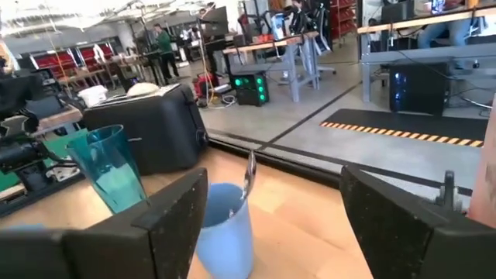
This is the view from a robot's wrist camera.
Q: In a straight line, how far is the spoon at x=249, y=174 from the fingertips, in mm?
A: 149 mm.
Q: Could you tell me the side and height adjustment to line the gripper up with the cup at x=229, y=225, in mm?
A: Left by 28 mm / down by 110 mm.
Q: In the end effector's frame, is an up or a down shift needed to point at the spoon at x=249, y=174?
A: Down.
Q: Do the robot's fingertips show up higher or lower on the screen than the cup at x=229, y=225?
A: Higher.
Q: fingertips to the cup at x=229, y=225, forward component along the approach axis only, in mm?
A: 102 mm.
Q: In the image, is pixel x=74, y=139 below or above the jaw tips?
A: Above.
